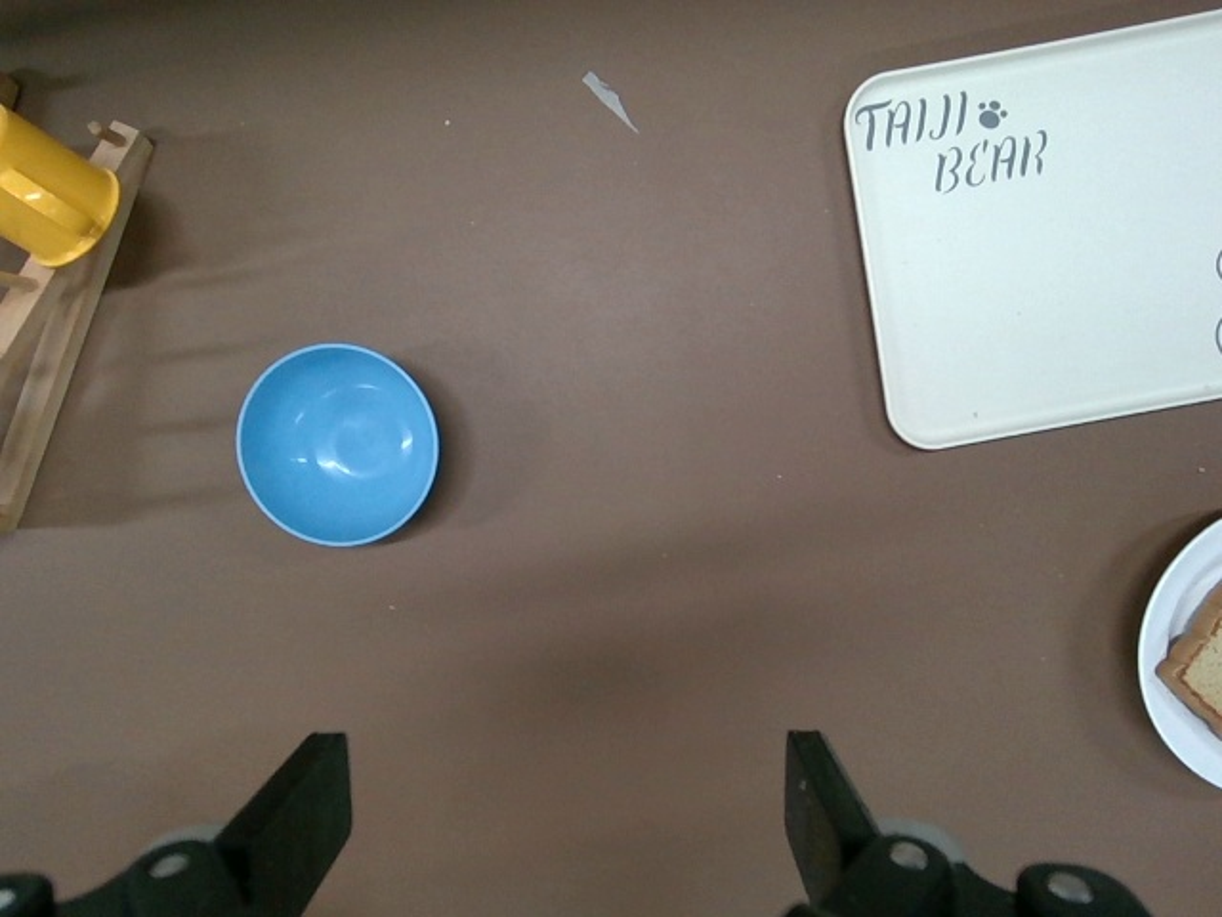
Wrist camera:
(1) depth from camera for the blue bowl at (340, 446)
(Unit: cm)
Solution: Around 52.5 cm.
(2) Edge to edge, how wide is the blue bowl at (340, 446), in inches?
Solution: 5.2 in
